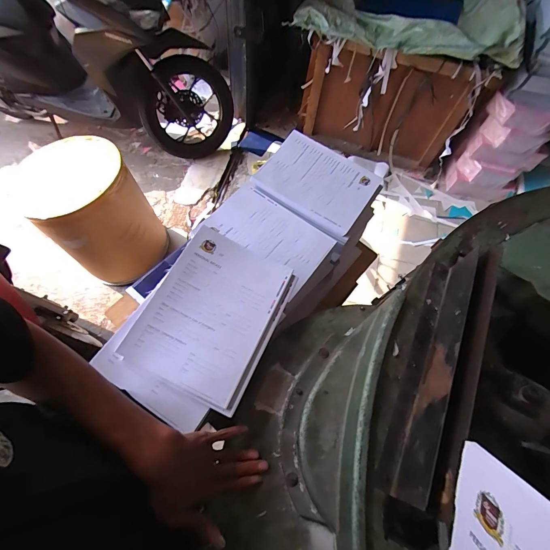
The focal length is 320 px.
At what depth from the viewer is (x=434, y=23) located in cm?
130.9

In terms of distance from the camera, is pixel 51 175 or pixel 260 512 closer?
pixel 260 512

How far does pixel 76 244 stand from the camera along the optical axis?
4.015ft

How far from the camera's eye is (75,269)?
1.577 m

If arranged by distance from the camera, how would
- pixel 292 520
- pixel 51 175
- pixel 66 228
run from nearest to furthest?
pixel 292 520, pixel 66 228, pixel 51 175

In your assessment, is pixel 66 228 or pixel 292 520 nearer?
pixel 292 520

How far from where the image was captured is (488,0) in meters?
1.357

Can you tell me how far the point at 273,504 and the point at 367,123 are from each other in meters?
1.848

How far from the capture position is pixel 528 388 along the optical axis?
1.322 feet

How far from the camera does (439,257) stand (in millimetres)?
555

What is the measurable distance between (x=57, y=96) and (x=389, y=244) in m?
1.926

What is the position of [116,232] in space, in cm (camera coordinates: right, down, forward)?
(-60.3, -16.3, 120.2)

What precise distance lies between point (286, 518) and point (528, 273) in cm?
54.0

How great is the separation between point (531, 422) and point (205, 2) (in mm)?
2535

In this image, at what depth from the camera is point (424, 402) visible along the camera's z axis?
41.9 cm

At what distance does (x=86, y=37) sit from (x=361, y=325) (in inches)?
63.87

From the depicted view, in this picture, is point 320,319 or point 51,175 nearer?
point 320,319

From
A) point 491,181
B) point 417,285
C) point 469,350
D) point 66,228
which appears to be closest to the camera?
point 469,350

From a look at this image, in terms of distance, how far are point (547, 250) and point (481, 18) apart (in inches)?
55.24

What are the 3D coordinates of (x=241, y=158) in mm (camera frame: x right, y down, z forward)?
(-200, -691, 1867)

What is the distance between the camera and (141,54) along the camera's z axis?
1.430 meters

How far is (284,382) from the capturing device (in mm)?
519

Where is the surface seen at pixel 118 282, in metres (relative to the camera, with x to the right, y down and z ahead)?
(-0.741, 0.037, 1.496)
